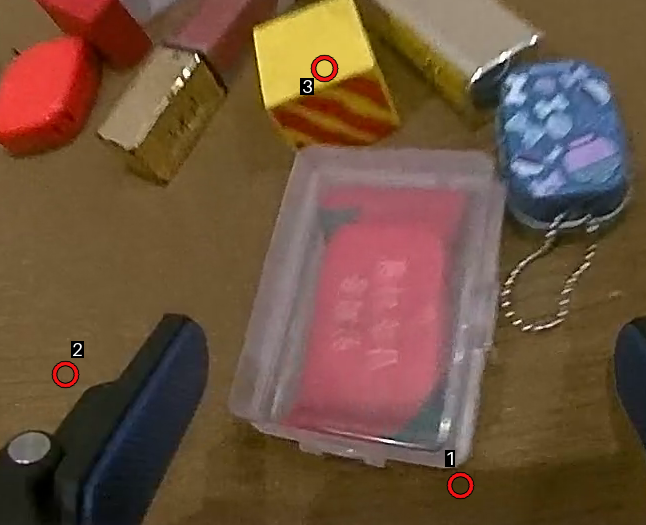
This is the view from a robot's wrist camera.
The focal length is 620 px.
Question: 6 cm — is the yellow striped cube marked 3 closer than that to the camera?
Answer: no

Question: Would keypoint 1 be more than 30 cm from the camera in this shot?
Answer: no

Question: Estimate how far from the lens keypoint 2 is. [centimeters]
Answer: 17.0

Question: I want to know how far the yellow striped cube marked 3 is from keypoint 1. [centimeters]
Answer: 10.7

